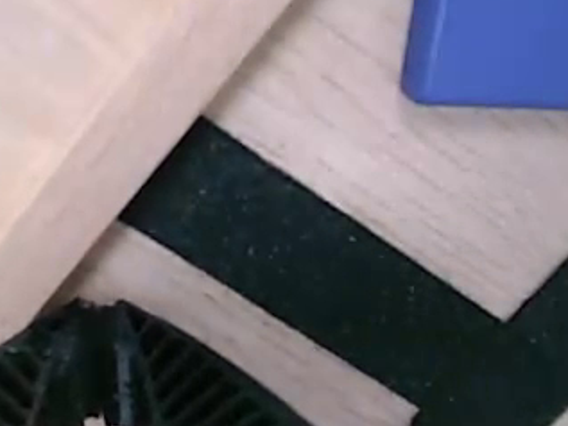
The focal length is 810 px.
Q1. What is the direct line distance between the point at (x=174, y=421) and the point at (x=366, y=42)? [centimetres]
A1. 5.4 centimeters.

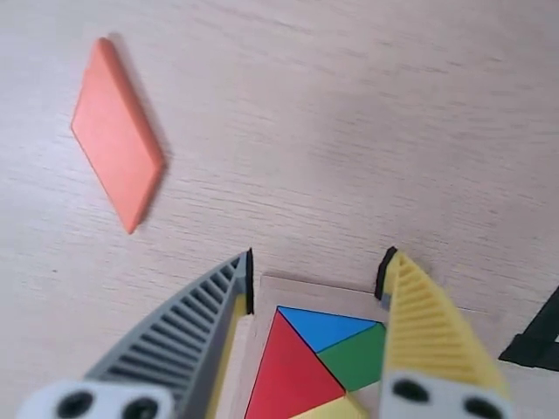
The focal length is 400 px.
Q2. What is the direct line distance between the orange parallelogram at (x=117, y=148) and the tray at (x=314, y=295)? [centimetres]
A2. 10.6 centimeters.

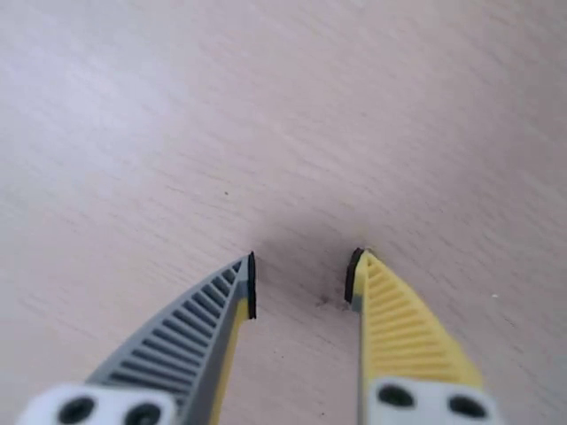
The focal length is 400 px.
Q3. What is the direct line distance between the bare desk at (x=267, y=106) and the point at (x=358, y=64)? [centimetres]
A3. 2.6 centimeters.

